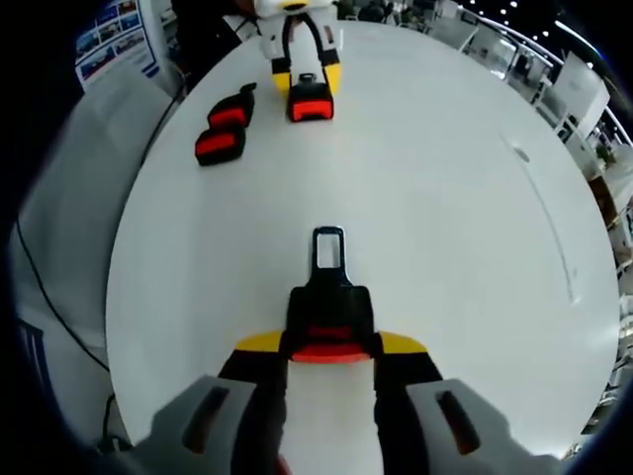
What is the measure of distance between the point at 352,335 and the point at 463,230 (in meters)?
0.136

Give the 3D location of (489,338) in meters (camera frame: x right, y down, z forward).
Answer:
(0.137, 0.079, 0.118)

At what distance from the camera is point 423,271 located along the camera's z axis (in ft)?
0.471

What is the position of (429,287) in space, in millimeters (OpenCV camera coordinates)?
(79, 33, 139)

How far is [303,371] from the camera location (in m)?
0.118

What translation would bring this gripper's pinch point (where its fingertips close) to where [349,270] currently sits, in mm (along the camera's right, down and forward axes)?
(15, -42, 20)

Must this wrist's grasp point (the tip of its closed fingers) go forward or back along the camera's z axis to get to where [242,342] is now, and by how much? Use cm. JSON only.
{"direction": "back", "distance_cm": 3.7}

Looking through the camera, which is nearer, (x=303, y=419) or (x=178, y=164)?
(x=303, y=419)

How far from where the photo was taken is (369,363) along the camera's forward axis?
120 millimetres

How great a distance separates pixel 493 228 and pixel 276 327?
214mm

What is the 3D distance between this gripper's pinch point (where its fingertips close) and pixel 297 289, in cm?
3.9

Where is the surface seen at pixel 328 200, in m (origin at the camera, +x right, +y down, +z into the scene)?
(0.005, -0.035, 0.169)

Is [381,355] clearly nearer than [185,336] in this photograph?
Yes

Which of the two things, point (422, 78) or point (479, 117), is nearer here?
point (479, 117)

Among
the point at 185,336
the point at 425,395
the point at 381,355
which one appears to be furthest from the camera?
the point at 185,336

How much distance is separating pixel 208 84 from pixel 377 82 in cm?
35.0

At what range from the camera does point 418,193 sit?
0.172 meters

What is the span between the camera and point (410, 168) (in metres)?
0.183

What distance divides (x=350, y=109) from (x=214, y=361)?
0.299 metres

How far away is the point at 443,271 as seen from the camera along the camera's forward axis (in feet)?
0.469

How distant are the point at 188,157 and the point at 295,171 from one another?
0.474ft

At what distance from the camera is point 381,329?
0.129m

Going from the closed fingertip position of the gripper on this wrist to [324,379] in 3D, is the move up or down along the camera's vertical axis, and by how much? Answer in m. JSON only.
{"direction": "down", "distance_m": 0.027}

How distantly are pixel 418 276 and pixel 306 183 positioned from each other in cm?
11.9

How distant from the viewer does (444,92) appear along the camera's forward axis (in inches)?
10.74

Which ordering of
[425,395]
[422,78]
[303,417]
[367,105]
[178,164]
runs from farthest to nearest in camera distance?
[422,78] → [367,105] → [178,164] → [303,417] → [425,395]

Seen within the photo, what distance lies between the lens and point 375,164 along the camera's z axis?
18.5 cm
